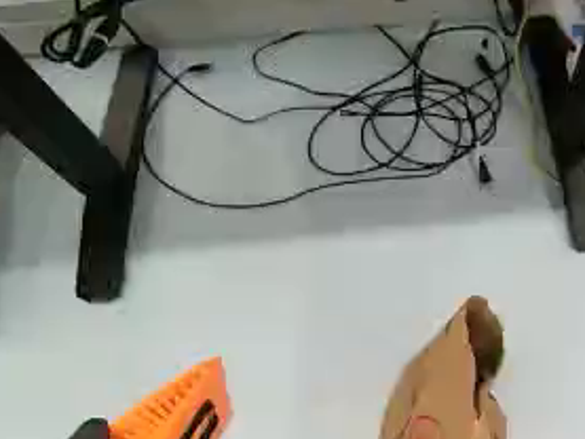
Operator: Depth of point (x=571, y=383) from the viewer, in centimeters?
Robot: about 73.3 centimeters
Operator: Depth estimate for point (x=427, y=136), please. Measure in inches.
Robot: about 41.0 inches
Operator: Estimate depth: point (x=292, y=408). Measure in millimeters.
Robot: about 836 millimeters
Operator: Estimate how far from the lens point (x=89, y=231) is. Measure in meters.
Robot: about 1.040 meters
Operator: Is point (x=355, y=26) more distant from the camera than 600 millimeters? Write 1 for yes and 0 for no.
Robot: 1
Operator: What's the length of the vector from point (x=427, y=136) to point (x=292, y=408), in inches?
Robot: about 23.6 inches
